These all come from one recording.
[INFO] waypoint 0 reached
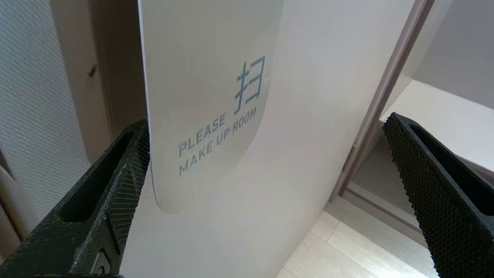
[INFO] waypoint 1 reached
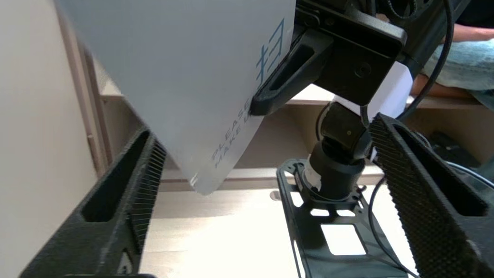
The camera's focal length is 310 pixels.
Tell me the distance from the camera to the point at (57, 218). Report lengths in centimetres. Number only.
64.4
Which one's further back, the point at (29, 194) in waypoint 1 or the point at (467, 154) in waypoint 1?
point at (467, 154) in waypoint 1
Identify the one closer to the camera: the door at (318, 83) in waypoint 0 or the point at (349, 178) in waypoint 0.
door at (318, 83) in waypoint 0
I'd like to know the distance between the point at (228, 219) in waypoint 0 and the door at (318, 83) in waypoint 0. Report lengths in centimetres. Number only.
23.5
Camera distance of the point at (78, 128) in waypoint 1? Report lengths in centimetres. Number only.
79.0
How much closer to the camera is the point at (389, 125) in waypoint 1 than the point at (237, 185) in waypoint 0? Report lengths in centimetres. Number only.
26.4
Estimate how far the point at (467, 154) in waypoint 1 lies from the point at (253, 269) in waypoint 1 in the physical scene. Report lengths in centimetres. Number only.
106.7
